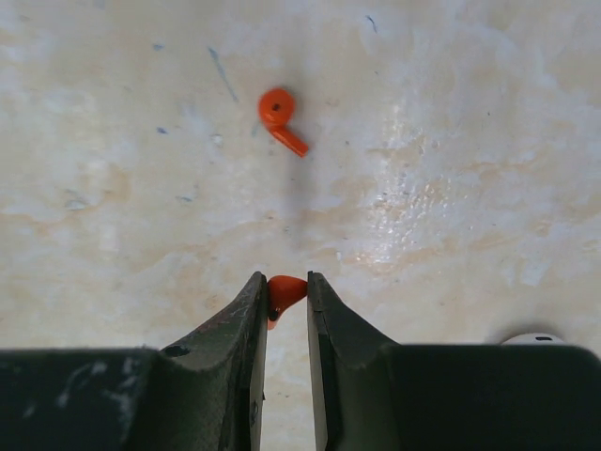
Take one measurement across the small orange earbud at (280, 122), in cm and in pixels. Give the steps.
True size ≈ 2.6 cm
Opposite edges: (271, 90), (288, 148)
Apparent size = sqrt((288 - 271)^2 + (148 - 90)^2) = 60 px
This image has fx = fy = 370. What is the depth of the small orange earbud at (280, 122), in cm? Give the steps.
Distance = focal length * true size / apparent size = 370 * 2.6 / 60 = 16.0 cm
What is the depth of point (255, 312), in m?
0.101
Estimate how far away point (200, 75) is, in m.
0.160
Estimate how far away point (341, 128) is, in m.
0.167
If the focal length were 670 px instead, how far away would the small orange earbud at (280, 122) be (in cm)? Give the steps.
Distance = focal length * true size / apparent size = 670 * 2.6 / 60 = 29.0 cm
